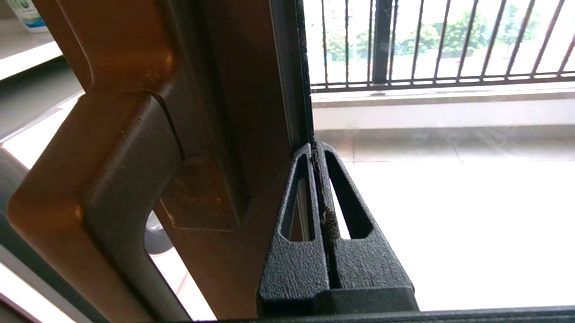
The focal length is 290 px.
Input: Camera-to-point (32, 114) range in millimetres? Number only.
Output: 605
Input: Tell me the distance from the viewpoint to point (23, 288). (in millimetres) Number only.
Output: 591
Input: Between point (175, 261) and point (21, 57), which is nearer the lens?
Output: point (21, 57)
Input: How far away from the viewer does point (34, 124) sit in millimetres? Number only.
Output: 598
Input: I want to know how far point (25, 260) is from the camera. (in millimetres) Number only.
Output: 600
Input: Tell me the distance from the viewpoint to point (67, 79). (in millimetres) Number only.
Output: 724
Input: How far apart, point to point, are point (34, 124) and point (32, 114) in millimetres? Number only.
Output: 26
